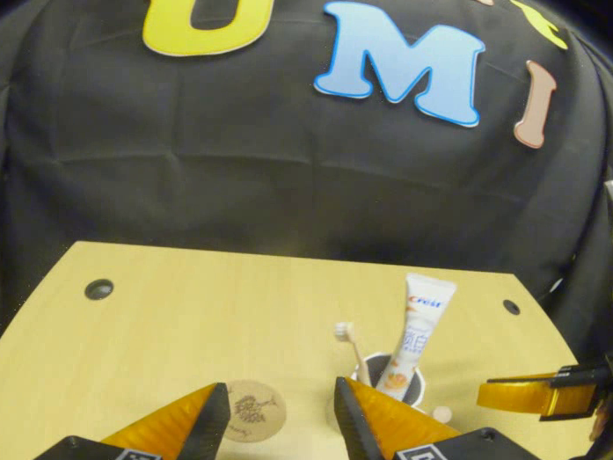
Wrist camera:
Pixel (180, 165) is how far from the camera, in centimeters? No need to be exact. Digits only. 50
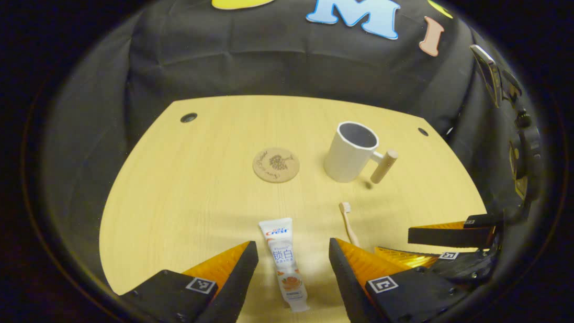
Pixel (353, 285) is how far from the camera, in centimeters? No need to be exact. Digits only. 6
